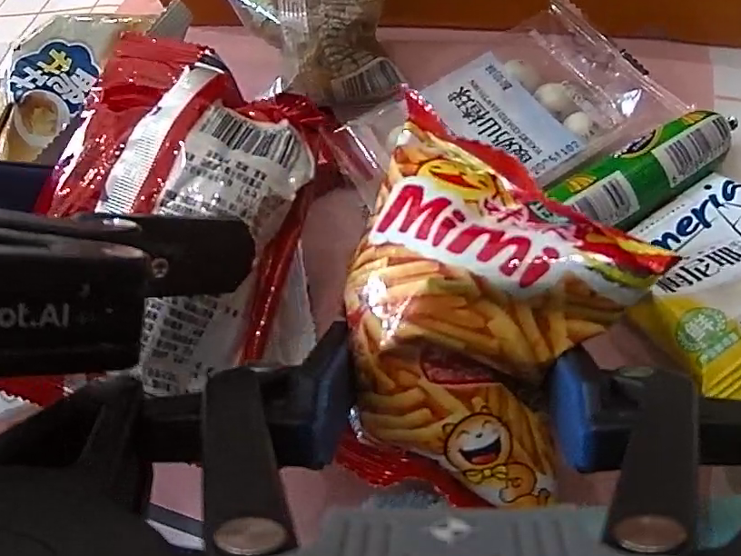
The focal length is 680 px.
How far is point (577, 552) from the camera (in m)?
0.054
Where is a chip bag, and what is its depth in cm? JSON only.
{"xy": [474, 281], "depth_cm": 11.9}
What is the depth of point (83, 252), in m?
0.098
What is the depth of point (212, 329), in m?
0.164
